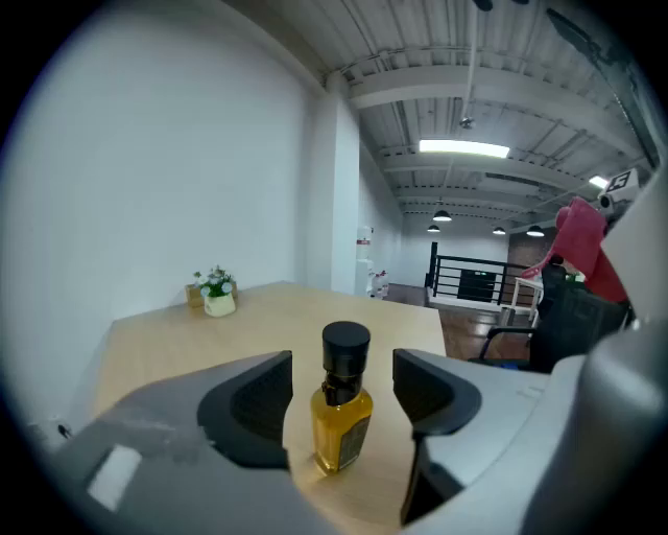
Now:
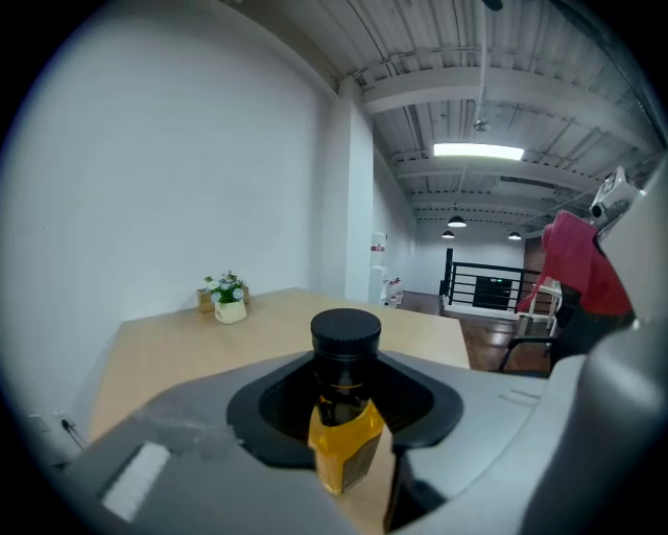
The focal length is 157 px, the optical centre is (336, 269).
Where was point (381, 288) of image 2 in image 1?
[367, 281]
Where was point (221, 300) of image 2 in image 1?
[211, 294]
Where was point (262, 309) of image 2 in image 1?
[250, 303]
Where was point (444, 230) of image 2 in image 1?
[429, 224]
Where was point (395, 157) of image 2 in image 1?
[381, 151]
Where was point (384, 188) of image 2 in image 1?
[370, 182]
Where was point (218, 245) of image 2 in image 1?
[205, 240]
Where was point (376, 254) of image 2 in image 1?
[362, 247]
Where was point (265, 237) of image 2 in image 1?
[251, 232]
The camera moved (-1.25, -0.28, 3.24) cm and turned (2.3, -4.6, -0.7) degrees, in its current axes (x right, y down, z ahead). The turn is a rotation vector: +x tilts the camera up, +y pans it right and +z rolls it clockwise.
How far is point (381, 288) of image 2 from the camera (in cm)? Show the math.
Match in image 1: (367, 281)
Lens distortion: small
Without the rotation = (367, 281) rotated by (-2.3, 4.6, 0.7) degrees = (380, 288)
Parallax in x = 380 - 381 = -1 px, too small to triangulate
Depth by eye ≈ 193.7 cm
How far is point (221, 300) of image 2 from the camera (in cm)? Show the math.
Match in image 1: (211, 294)
Lens distortion: too large to triangulate
Depth by eye ≈ 46.6 cm
